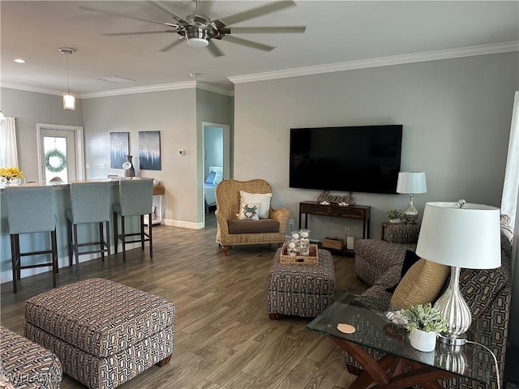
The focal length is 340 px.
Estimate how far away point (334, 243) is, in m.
5.072
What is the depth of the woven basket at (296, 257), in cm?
327.0
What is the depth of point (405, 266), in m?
2.584
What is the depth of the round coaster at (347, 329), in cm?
185.1
